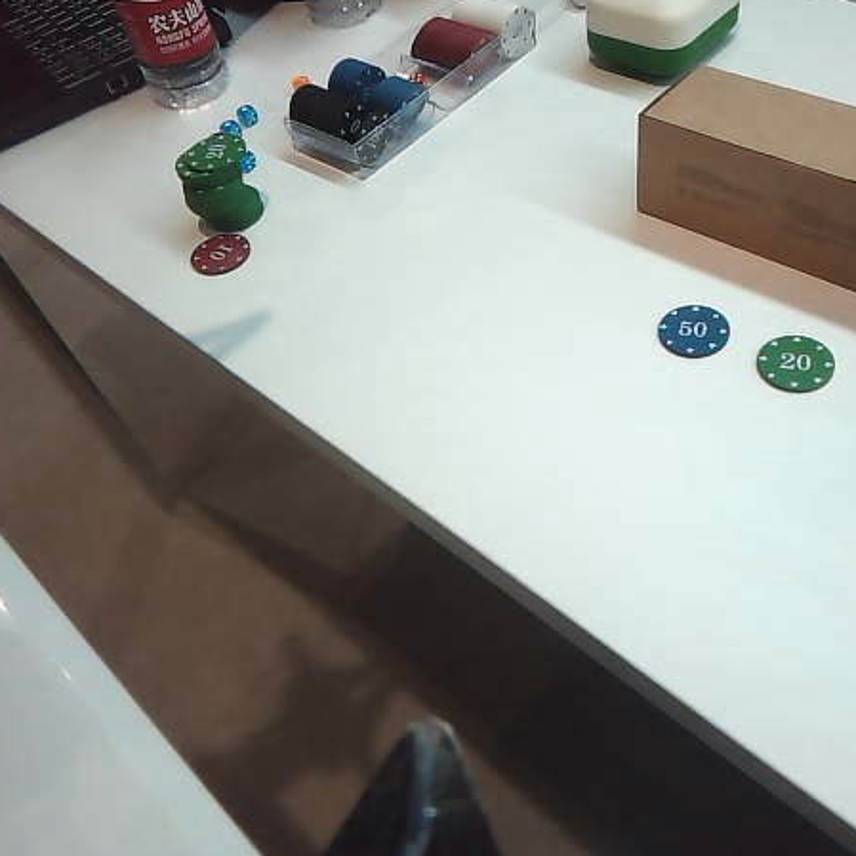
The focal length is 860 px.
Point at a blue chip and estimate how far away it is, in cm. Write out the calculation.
Pixel: (694, 330)
Edges: (658, 331), (729, 331)
Apparent span = 729 - 658 = 71 px
Physical span ≈ 3.8 cm
Distance from the camera = focal length * physical span / apparent span = 860 * 3.8 / 71 = 46.0 cm
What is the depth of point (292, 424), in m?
0.478
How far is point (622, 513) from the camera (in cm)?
40.8
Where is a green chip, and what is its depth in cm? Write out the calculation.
Pixel: (792, 363)
Edges: (757, 364), (834, 364)
Apparent span = 834 - 757 = 77 px
Physical span ≈ 3.8 cm
Distance from the camera = focal length * physical span / apparent span = 860 * 3.8 / 77 = 42.4 cm
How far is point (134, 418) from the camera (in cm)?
148.3
